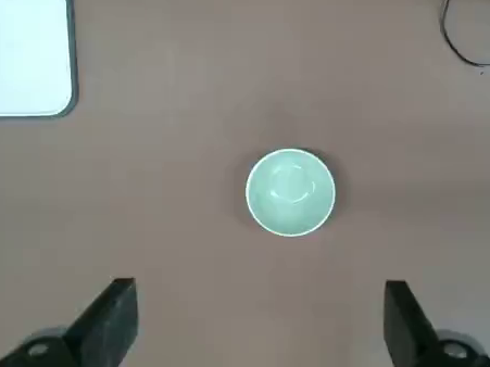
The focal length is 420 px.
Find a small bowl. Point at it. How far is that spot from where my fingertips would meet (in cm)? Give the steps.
Where the fingertips would meet: at (263, 287), depth ≈ 15.6 cm
Small bowl: at (291, 193), depth ≈ 61.2 cm
Forward = object depth - fingertip depth = 61.2 - 15.6 = 45.6 cm
Right of the fingertips ≈ 1.7 cm
Down from the fingertips ≈ 1.2 cm
Total distance = √(forward² + right² + down²) = √(45.6² + 1.7² + 1.2²) = 45.6 cm
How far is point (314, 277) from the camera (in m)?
0.637
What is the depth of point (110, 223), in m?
0.642
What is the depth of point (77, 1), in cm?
60.9
